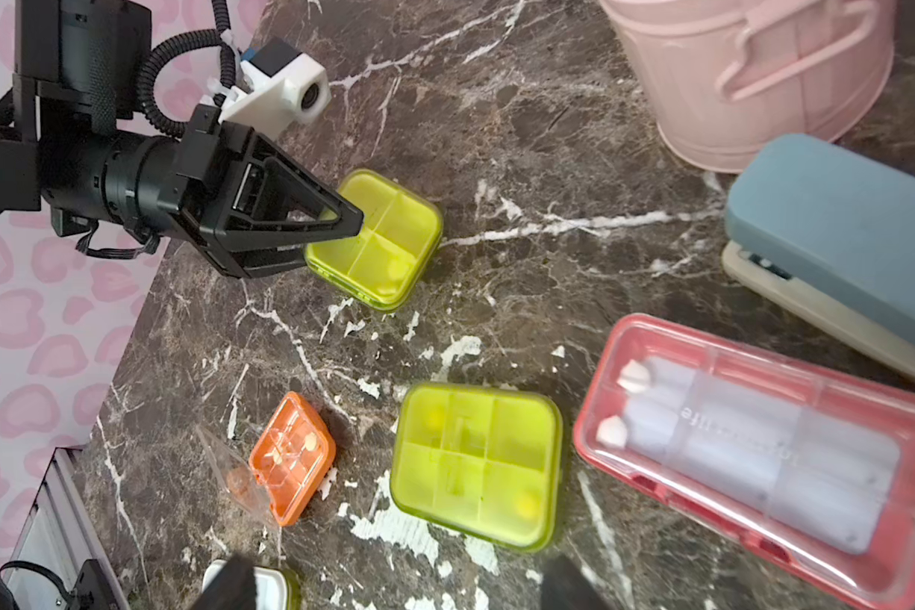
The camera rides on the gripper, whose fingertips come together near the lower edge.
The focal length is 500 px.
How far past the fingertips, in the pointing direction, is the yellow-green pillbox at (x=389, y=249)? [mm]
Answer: 227 mm
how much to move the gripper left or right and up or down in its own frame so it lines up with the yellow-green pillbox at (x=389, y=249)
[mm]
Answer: Left: 4 mm, then down: 26 mm
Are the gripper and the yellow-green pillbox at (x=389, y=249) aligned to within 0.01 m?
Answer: Nope
